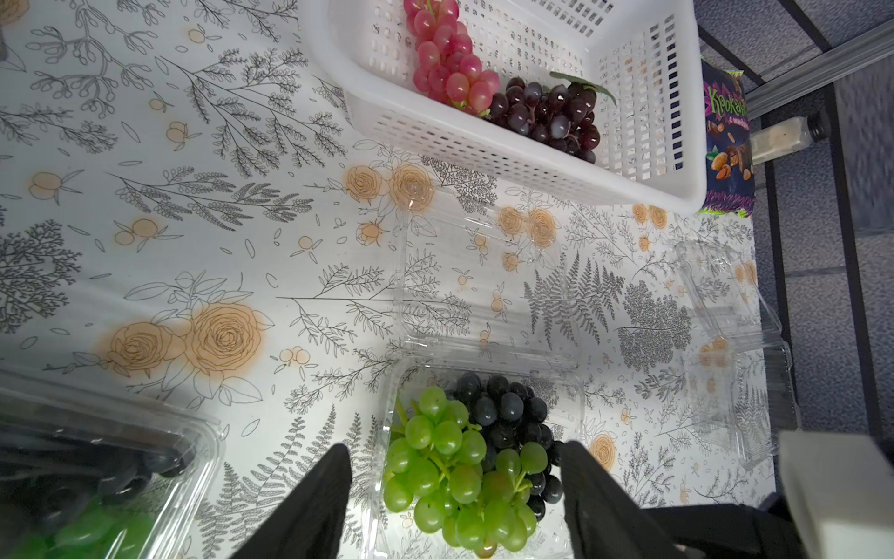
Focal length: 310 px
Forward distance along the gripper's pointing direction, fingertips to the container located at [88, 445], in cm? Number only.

3.4

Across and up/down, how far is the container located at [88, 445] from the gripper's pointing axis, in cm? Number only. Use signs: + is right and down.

-16.6, 4.1

